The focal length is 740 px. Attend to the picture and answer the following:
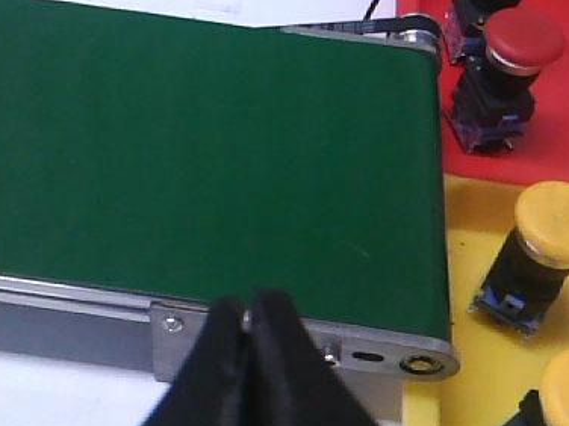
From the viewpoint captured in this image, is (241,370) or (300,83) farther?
(300,83)

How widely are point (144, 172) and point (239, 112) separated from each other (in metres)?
0.05

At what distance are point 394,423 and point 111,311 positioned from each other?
133mm

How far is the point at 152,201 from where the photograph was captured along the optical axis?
0.29 metres

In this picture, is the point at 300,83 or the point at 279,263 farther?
the point at 300,83

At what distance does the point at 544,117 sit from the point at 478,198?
0.10 meters

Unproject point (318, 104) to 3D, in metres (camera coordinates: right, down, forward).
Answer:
(0.015, -0.048, 0.332)

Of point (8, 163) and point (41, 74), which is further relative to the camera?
point (41, 74)

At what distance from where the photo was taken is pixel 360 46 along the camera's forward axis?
0.36m

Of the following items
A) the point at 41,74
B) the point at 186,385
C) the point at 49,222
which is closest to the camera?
the point at 186,385

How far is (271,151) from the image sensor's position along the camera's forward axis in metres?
0.32

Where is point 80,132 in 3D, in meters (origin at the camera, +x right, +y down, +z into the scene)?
(-0.086, -0.034, 0.309)

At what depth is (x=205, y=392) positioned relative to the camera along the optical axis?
0.09m

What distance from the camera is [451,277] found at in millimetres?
373

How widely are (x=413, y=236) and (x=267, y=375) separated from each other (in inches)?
8.54

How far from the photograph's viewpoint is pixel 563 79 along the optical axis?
0.46 meters

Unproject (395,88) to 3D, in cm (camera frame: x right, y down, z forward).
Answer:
(5.1, -5.8, 34.3)

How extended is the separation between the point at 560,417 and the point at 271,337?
192 millimetres

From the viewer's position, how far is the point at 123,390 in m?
0.32

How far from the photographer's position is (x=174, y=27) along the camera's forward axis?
34.9 centimetres

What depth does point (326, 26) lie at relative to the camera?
1.238 ft

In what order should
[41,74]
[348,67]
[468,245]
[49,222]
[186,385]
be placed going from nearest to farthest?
[186,385] → [49,222] → [41,74] → [348,67] → [468,245]
